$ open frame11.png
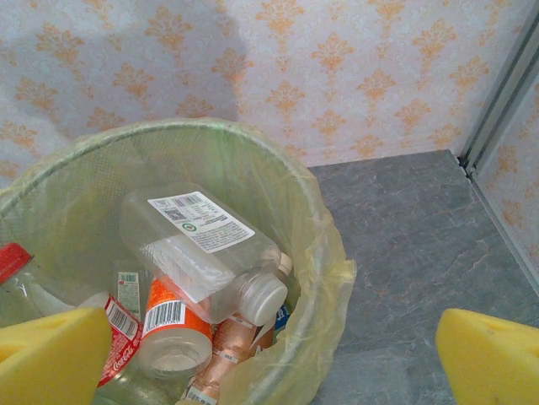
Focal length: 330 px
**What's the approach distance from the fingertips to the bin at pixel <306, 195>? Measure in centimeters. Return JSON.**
{"result_cm": 14.4}

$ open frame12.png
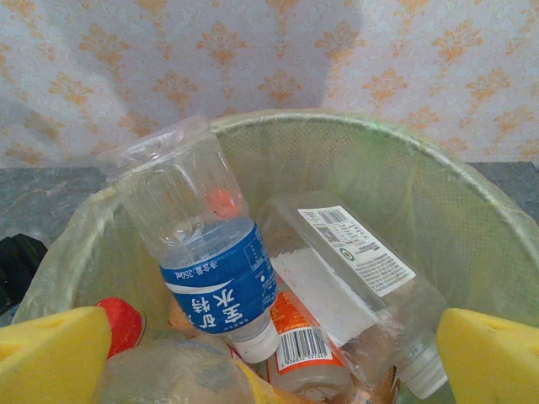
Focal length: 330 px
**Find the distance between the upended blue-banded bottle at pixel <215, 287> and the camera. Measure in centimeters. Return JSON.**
{"result_cm": 17.7}

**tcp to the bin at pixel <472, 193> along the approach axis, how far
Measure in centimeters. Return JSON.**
{"result_cm": 12.3}

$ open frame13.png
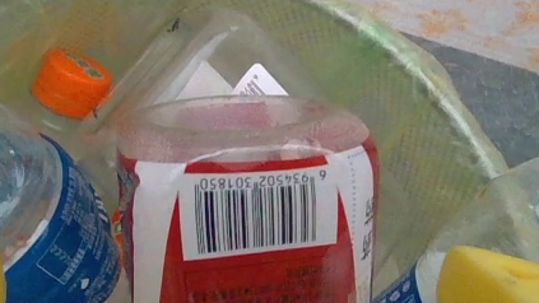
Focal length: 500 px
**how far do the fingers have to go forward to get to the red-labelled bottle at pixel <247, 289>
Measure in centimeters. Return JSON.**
{"result_cm": 0.7}

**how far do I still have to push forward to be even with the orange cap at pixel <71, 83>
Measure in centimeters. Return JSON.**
{"result_cm": 11.9}

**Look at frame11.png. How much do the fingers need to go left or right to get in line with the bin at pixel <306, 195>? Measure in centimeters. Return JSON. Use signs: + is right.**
{"right_cm": 2.3}

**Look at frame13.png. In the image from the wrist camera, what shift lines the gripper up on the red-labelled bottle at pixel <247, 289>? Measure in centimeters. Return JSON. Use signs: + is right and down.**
{"right_cm": 0.5, "down_cm": 1.3}

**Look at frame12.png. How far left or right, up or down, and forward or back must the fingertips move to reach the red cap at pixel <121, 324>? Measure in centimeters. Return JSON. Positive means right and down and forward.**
{"right_cm": -7.5, "down_cm": 5.4, "forward_cm": 5.0}

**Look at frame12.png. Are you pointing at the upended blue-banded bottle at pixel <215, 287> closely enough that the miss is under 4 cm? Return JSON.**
{"result": false}

